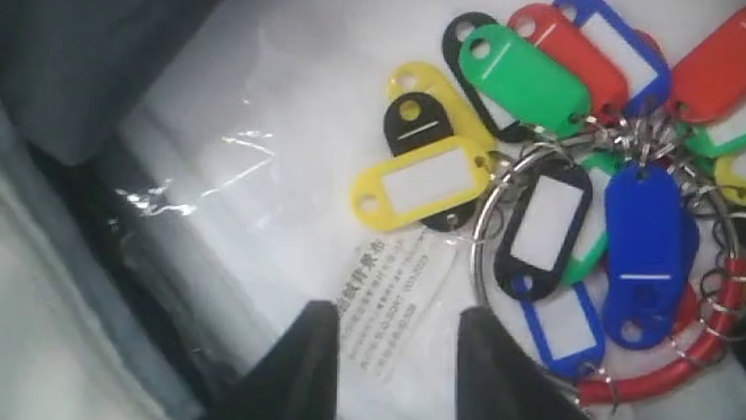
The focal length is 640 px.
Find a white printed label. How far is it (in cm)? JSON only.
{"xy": [396, 276], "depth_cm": 21.9}
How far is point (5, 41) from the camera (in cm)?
17.9
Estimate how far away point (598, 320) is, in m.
0.22
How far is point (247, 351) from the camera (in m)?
0.21
